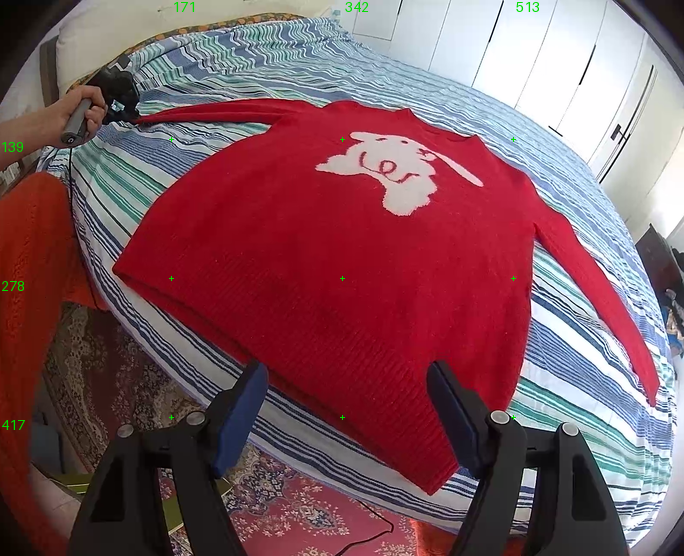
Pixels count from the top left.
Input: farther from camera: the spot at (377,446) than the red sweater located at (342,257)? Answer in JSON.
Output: {"answer": false}
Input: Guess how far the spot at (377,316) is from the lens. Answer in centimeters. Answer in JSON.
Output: {"answer_cm": 15.2}
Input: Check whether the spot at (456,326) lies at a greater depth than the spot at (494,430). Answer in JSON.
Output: {"answer": true}
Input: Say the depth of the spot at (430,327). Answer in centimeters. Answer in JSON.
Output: {"answer_cm": 15.1}
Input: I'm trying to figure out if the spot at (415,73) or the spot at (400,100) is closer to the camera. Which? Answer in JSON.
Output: {"answer": "spot at (400,100)"}
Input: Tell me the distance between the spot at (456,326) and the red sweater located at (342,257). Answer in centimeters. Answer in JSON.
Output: {"answer_cm": 8.7}
